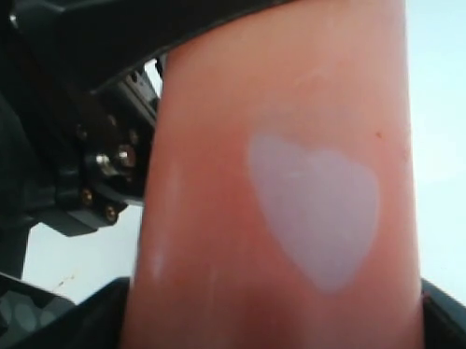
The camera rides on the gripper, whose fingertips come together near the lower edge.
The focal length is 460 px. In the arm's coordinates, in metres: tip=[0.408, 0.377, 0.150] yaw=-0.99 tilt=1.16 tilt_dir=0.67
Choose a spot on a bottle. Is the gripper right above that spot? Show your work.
Bottle: at (271, 280)
Going straight down, the gripper lands at: (266, 334)
Error right in the image: about 0.007 m
Error up in the image: about -0.013 m (measured parallel to the ground, though from here the point appears above the landing spot)
Image right, in the arm's axes = (cos(yaw), sin(yaw)) = (cos(-0.99), sin(-0.99)) = (0.549, -0.836)
Image up, in the arm's axes = (-sin(yaw), cos(yaw)) = (0.836, 0.549)
Move = error right * image right + error up * image up = 0.007 * (0.549, -0.836) + (-0.013) * (0.836, 0.549) = (-0.007, -0.013) m
Target = tip + move = (0.408, 0.377) + (-0.007, -0.013) = (0.401, 0.364) m
Distance to move = sqrt((-0.007)^2 + (-0.013)^2) = 0.015 m
Lined up (within 0.02 m)? 0.015 < 0.02, so yes
